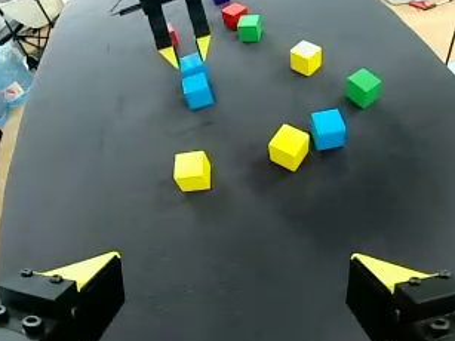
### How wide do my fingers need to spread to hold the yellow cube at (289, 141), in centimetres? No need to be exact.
4 centimetres.

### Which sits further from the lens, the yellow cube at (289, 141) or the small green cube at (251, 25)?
The small green cube.

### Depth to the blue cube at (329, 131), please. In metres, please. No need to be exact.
0.31 metres.

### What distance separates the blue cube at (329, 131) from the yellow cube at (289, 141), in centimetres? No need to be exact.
4 centimetres.

